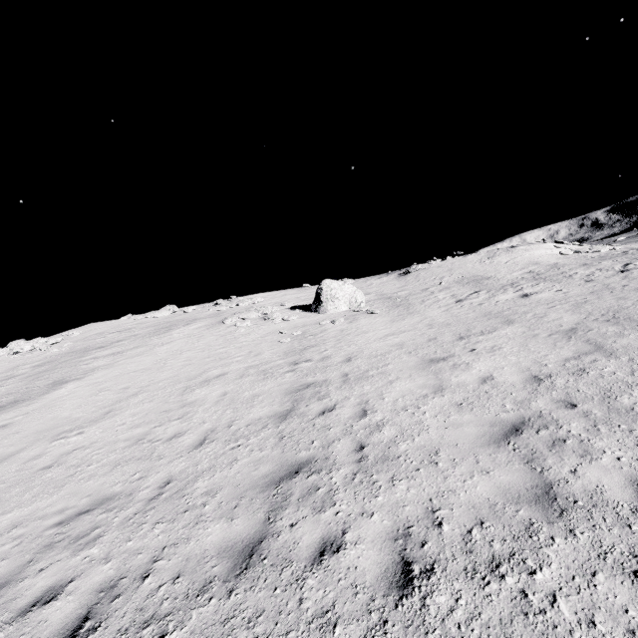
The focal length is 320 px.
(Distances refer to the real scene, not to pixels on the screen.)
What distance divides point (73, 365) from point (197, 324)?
7.47 metres

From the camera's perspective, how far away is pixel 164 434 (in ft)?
29.2

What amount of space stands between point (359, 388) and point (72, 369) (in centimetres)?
1614

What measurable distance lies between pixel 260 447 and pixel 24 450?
7.85 metres

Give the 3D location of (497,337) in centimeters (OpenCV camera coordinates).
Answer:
(607, 63, 1082)

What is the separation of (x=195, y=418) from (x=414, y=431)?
20.9 feet

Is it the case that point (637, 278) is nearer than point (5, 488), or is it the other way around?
point (5, 488)

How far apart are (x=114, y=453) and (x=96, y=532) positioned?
310 cm

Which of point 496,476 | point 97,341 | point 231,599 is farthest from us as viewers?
point 97,341

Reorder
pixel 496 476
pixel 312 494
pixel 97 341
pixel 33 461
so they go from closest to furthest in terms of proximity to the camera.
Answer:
pixel 496 476 < pixel 312 494 < pixel 33 461 < pixel 97 341

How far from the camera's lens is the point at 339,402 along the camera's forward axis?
28.5 ft

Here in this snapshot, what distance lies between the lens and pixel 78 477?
763 cm

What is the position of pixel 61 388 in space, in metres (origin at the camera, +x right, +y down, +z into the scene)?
(-11.66, 3.13, 14.43)

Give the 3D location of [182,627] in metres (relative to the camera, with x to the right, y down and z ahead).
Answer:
(-1.57, 3.55, 3.67)

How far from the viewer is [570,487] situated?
169 inches

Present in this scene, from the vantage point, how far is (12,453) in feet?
31.1

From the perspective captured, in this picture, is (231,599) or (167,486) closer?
(231,599)

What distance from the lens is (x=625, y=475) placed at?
4.27 meters

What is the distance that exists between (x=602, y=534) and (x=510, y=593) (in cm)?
134

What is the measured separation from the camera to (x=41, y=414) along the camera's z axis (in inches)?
471

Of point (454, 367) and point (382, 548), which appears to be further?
point (454, 367)

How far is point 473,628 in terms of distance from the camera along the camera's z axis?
300 centimetres

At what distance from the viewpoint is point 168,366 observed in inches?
586
